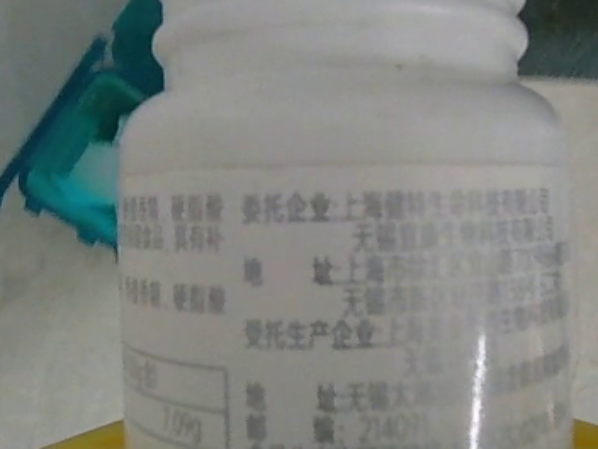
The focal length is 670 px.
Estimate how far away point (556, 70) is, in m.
0.089
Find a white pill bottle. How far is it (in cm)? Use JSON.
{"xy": [349, 174], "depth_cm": 5.1}
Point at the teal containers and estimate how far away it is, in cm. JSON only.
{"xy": [85, 148], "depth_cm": 11.4}
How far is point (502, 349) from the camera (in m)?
0.055
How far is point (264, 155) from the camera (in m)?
0.052
